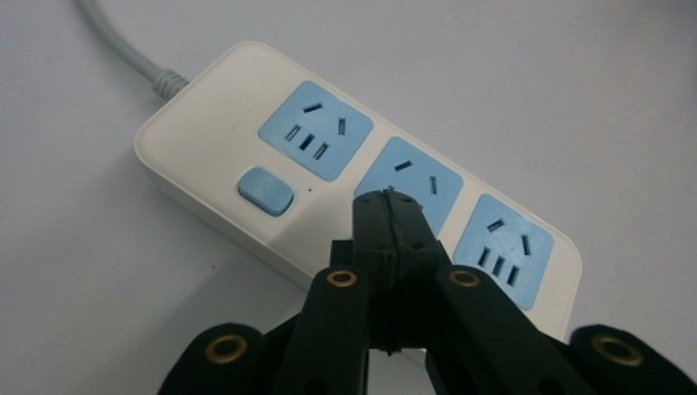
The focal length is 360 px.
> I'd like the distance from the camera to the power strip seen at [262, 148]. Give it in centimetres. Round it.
About 13cm
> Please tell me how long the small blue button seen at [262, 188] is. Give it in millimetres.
About 19mm
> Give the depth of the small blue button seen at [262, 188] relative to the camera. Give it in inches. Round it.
About 5in
